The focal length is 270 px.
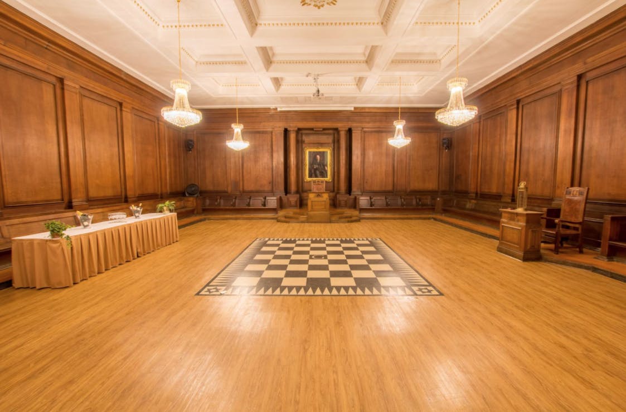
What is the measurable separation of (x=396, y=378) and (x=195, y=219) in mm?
8729

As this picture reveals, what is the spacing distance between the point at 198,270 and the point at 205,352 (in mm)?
2256

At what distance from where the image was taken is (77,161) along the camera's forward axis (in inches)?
223

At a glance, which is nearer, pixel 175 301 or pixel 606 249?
pixel 175 301

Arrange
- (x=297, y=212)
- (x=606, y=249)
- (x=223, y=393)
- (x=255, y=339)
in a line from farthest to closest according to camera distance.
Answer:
(x=297, y=212) → (x=606, y=249) → (x=255, y=339) → (x=223, y=393)

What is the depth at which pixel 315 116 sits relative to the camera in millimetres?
10688

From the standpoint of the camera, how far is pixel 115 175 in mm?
6832

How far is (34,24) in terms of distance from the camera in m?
4.55

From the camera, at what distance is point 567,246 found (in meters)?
5.20

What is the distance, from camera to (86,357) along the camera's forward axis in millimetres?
2211

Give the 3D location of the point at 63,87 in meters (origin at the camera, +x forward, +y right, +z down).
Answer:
(5.34, -4.86, -2.32)

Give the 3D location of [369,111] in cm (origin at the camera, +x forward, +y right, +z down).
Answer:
(1047, 217, -361)

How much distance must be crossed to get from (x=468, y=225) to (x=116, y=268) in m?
8.43

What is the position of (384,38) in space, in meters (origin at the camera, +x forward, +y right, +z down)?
(5.30, 1.39, -3.26)

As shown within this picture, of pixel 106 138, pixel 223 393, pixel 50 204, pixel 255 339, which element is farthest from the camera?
pixel 106 138

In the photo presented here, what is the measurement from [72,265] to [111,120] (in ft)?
14.5

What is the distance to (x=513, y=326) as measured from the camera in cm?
264

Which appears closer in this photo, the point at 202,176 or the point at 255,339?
the point at 255,339

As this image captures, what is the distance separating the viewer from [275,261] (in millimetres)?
4859

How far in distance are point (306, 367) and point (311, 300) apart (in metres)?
1.20

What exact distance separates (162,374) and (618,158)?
7166 mm

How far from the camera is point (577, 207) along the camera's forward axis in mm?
4863

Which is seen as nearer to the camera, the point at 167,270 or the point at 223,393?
the point at 223,393
